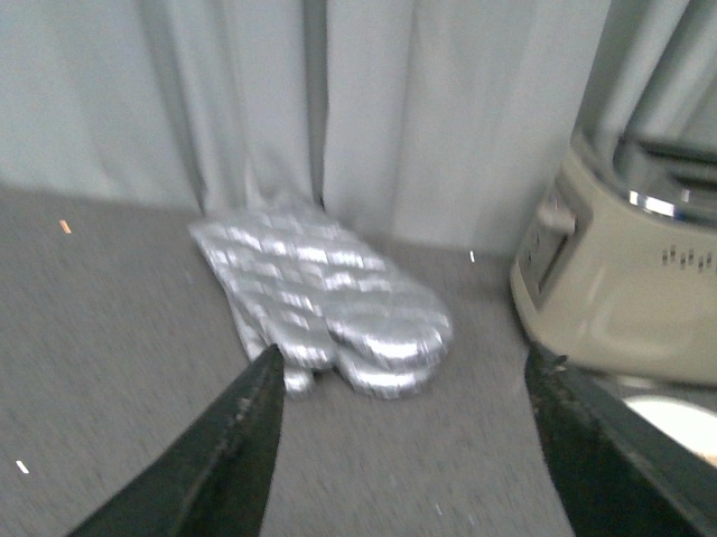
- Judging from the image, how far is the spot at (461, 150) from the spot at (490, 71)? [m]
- Looks like 0.086 metres.
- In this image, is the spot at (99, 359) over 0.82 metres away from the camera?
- no
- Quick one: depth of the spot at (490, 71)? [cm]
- About 44.5 centimetres.
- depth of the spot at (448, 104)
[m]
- It's 0.471 metres away.
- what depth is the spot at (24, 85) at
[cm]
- I'd estimate 47.6 centimetres.
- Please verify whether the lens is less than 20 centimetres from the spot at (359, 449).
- no
